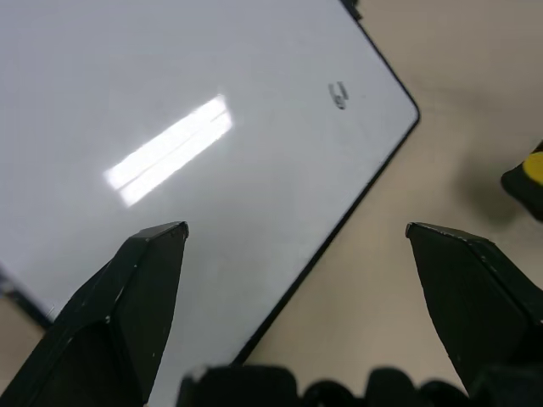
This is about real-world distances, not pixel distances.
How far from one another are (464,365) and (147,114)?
0.487 ft

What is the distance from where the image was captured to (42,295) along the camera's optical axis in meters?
0.116

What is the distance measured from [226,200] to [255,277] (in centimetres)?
3.9

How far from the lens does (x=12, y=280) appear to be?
4.45 inches

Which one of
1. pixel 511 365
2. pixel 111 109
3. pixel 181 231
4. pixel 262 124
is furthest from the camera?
pixel 262 124

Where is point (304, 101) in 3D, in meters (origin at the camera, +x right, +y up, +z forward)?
(0.020, 0.063, 0.203)

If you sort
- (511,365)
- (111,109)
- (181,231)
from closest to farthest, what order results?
1. (511,365)
2. (181,231)
3. (111,109)

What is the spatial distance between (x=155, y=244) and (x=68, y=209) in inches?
2.85

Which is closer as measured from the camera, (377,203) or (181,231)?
(181,231)

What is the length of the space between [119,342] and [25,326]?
0.261 ft

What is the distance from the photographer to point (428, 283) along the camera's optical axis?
92 mm

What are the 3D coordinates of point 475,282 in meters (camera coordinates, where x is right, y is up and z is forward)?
(0.044, -0.017, 0.071)

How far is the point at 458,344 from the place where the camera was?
3.00 inches

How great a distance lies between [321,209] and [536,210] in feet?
0.379

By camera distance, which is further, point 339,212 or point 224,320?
point 339,212

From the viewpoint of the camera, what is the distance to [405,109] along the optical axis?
0.253 meters

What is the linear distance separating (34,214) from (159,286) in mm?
77

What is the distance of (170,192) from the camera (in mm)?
148

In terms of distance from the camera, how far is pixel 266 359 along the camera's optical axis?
0.491 ft

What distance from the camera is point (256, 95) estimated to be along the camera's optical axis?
0.185 meters

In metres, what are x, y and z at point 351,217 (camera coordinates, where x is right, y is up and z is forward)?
(0.048, -0.008, 0.199)

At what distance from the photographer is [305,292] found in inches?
6.70

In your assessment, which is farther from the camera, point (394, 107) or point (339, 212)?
point (394, 107)
